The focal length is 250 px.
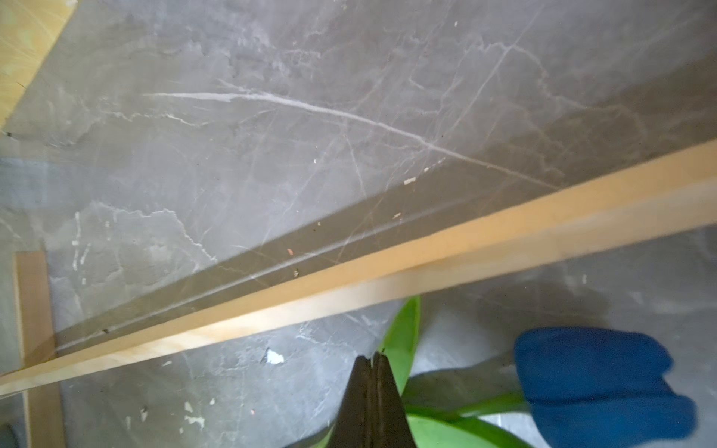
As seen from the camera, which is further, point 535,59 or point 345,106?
point 345,106

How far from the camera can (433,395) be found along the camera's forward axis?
12.1 cm

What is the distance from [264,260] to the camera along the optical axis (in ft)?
0.548

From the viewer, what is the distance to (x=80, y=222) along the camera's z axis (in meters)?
0.278

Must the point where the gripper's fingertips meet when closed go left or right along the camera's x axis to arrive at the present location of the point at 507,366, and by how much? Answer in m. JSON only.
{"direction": "right", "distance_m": 0.060}

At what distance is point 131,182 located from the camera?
9.33 inches

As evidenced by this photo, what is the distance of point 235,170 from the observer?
180mm

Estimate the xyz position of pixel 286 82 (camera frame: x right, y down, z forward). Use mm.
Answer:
(-51, -86, 162)

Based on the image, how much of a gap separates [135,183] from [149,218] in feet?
0.128

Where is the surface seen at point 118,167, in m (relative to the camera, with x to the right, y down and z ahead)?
(-0.243, -0.053, 0.247)

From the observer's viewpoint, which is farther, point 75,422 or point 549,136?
point 75,422

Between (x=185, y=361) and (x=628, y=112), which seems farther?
(x=185, y=361)

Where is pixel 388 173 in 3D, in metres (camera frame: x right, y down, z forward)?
(0.012, -0.026, 0.133)

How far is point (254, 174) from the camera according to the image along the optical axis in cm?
17.2

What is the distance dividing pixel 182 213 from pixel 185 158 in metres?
0.042

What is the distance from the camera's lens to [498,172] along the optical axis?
0.366 ft

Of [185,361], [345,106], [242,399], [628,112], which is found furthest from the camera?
[185,361]

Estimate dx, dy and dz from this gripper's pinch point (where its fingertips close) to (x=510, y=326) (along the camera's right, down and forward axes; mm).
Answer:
(61, -10, 13)

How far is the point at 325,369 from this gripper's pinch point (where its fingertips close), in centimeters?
6.3

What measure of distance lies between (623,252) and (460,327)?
0.219ft

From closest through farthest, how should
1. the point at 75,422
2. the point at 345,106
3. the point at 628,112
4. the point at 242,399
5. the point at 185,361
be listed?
the point at 628,112 < the point at 345,106 < the point at 242,399 < the point at 185,361 < the point at 75,422

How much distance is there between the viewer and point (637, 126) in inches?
3.67

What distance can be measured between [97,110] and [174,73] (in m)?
0.137

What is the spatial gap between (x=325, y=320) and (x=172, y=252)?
0.154 metres

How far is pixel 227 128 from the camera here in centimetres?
18.4

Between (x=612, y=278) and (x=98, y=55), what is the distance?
457 millimetres

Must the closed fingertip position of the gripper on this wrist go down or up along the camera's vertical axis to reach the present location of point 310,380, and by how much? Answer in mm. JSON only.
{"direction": "down", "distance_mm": 35}
